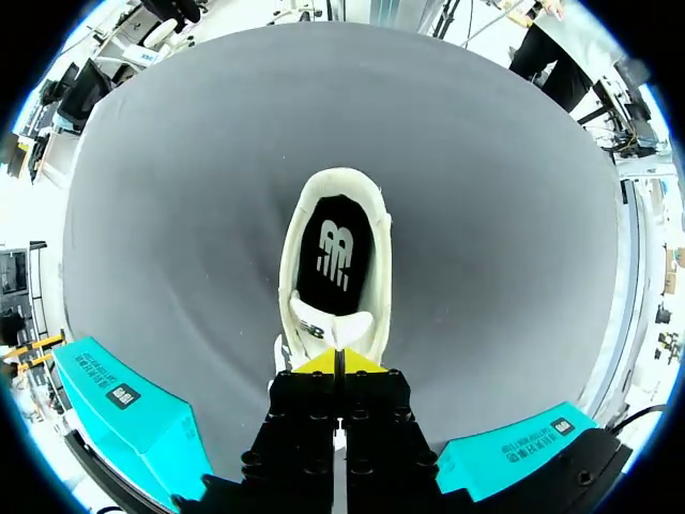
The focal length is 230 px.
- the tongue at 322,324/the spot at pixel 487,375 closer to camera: The tongue at 322,324
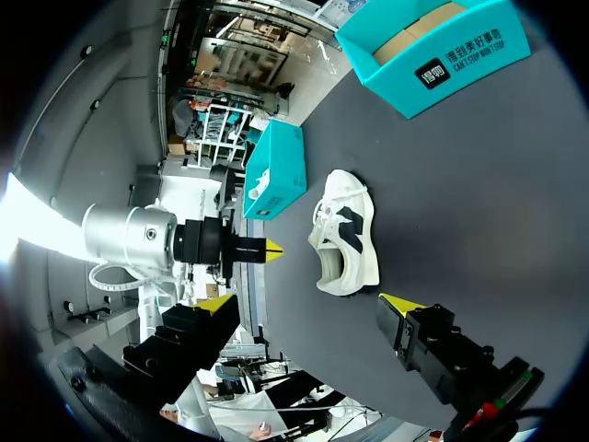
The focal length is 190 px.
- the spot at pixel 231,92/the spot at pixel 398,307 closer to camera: The spot at pixel 398,307
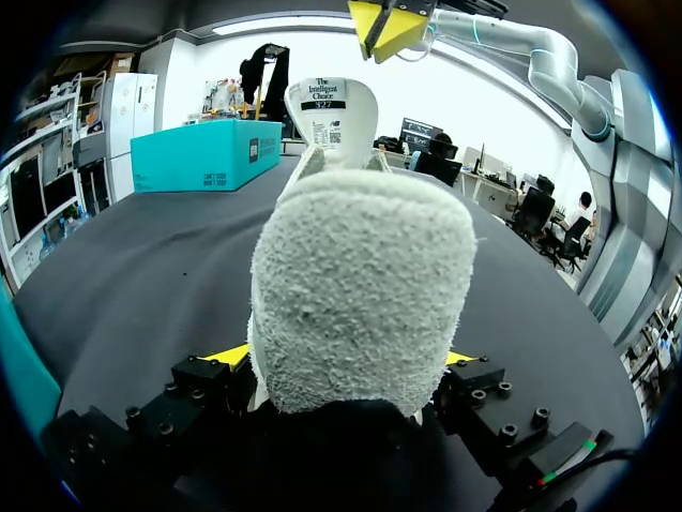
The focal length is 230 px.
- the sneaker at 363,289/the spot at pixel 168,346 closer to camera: The sneaker at 363,289
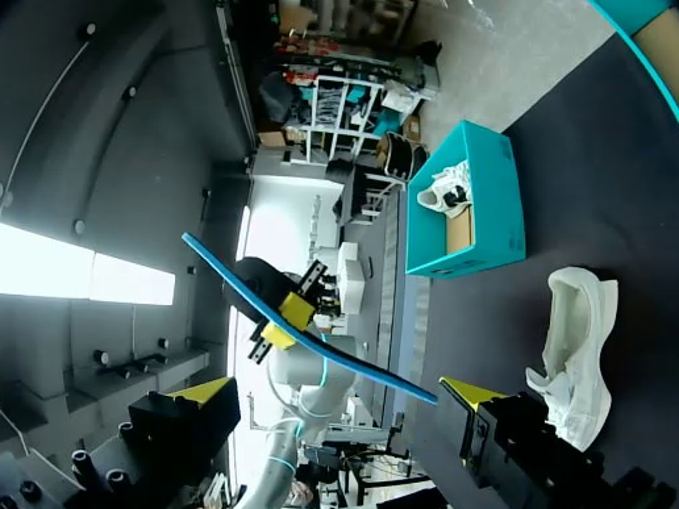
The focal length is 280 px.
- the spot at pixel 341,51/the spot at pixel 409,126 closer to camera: The spot at pixel 341,51
